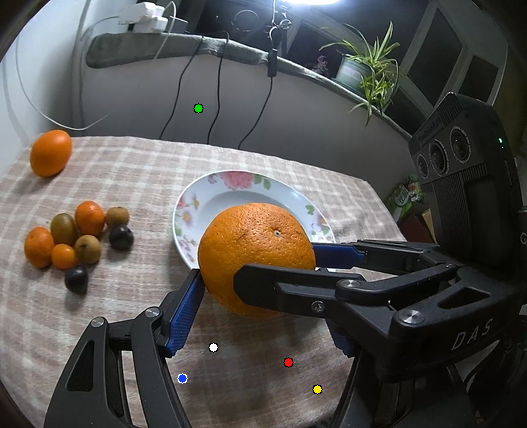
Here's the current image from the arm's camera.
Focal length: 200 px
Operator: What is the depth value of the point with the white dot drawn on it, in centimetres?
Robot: approximately 13.6 cm
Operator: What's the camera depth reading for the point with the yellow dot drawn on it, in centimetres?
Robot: approximately 12.9 cm
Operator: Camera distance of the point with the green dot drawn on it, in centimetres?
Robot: approximately 40.0 cm
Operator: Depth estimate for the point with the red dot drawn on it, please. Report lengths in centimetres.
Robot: approximately 14.3 cm
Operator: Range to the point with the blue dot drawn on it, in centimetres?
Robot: approximately 10.8 cm
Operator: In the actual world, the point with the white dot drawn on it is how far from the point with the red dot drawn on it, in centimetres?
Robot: approximately 6.6 cm
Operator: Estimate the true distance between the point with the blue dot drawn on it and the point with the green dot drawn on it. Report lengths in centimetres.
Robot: approximately 47.9 cm
